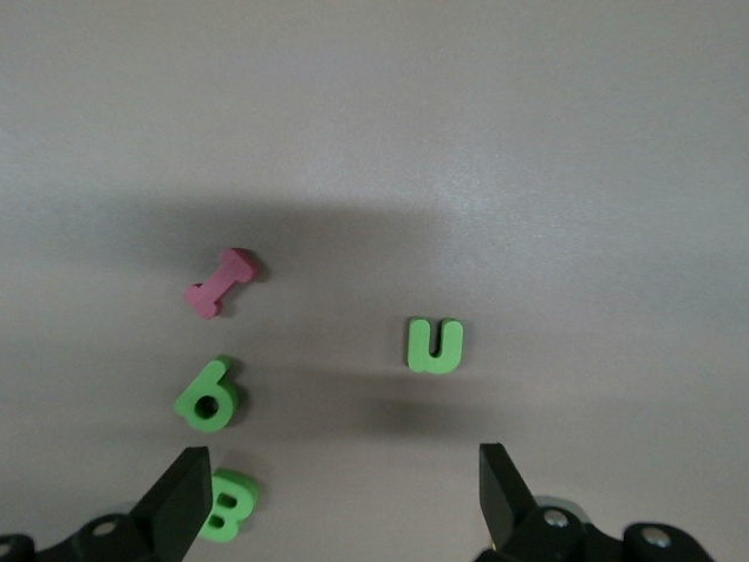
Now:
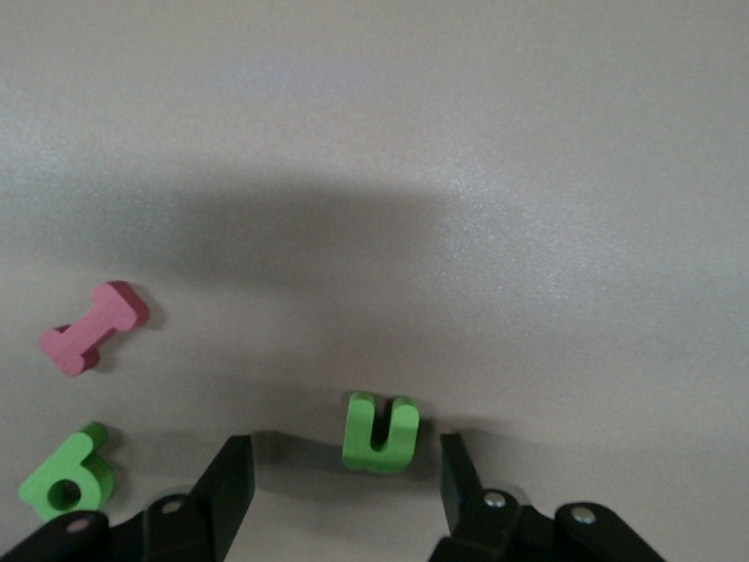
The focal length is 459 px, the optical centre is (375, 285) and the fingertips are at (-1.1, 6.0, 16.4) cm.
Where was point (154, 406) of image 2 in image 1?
[265, 342]
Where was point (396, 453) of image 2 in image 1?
[448, 358]
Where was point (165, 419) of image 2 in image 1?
[274, 349]
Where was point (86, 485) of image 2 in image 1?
[222, 400]
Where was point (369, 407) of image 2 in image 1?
[425, 326]
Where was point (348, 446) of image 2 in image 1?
[412, 354]
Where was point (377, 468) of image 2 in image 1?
[435, 369]
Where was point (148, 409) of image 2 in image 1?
[261, 343]
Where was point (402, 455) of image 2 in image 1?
[452, 359]
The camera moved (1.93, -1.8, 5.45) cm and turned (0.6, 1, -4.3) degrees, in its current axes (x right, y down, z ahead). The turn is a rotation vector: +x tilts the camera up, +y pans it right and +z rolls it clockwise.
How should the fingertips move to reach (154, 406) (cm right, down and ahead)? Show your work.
Same point in image 1: (265, 342)
Lens distortion: small
With the camera's turn undone = (265, 342) rotated by (-0.6, -1, 4.3) degrees = (252, 338)
Disparity in x = 252 - 154 = 98 px
Pixels from centre = 252 - 375 = -123 px
Depth = (focal length * move right - pixels from centre * move ahead) / disparity = (459 * 1.93 - (-123) * 5.45) / 98 = (885.87 - (-670.35)) / 98 = 1556.22 / 98 = 15.9 cm
Right of the camera ~ -7.8 cm
Down from the camera ~ 4.3 cm
From the fingertips = (right, down, depth) - fingertips = (-7.8, 4.3, 15.9) - (-1.1, 6.0, 16.4) = (-6.7, -1.7, -0.5) cm
If I closed now, would that point be between the fingertips? no
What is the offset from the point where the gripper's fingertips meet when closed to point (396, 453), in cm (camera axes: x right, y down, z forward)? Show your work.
Same point in image 1: (448, 358)
Lens distortion: small
With the camera's turn undone = (448, 358) rotated by (-0.6, -1, 4.3) degrees = (434, 368)
Disparity in y = 368 - 453 = -85 px
Pixels from centre = 368 - 285 = 83 px
Depth = (focal length * move down - pixels from centre * move ahead) / disparity = (459 * (-1.8) - 83 * 5.45) / (-85) = (-826.2 - 452.35) / (-85) = -1278.55 / (-85) = 15.0 cm
Right of the camera = (x - centre x) * depth / focal length = (396 - 375) * 15.0 / 459 = 0.7 cm
Down from the camera = (y - centre y) * depth / focal length = (453 - 285) * 15.0 / 459 = 5.5 cm
From the fingertips = (right, down, depth) - fingertips = (0.7, 5.5, 15.0) - (-1.1, 6.0, 16.4) = (1.8, -0.5, -1.4) cm
If I closed now, would that point be between the fingertips? yes
